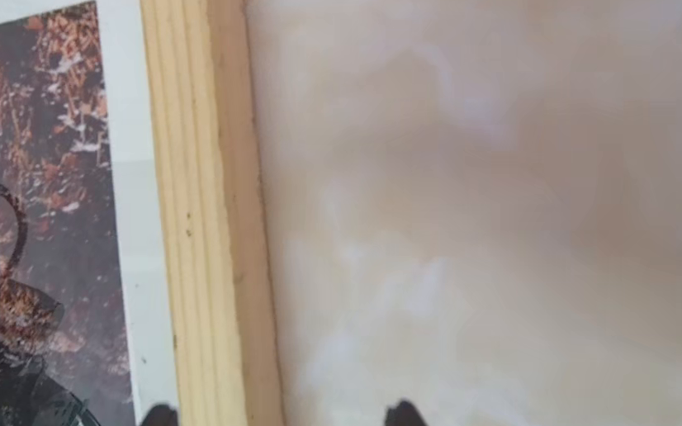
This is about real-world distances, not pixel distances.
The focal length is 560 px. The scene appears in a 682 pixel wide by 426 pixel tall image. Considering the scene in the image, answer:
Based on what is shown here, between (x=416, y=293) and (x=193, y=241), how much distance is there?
0.057 m

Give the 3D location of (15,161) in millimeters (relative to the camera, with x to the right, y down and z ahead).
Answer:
(-105, -15, 167)

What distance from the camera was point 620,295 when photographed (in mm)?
128

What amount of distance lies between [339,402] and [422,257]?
0.042m

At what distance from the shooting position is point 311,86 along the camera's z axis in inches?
5.51

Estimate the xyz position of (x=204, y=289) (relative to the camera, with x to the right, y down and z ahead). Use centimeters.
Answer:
(-3.6, 1.8, 14.3)

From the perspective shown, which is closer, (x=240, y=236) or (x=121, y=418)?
(x=240, y=236)

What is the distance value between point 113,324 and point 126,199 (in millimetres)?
36

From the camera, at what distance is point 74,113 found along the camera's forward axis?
0.158 meters

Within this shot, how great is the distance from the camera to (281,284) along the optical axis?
0.152 metres

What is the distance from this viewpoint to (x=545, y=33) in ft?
0.402

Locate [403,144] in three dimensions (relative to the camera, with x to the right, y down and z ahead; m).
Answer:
(0.014, -0.016, 0.136)

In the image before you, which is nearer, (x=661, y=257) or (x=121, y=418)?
(x=661, y=257)

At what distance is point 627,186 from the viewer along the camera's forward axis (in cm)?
12.4

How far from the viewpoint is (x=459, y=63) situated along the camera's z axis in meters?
0.129

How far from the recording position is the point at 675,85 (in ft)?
0.386

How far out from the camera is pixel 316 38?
0.137 m

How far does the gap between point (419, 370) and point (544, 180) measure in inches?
2.05

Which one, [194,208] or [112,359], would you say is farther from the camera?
[112,359]

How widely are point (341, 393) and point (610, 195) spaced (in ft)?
0.256

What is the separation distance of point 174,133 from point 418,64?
63 millimetres
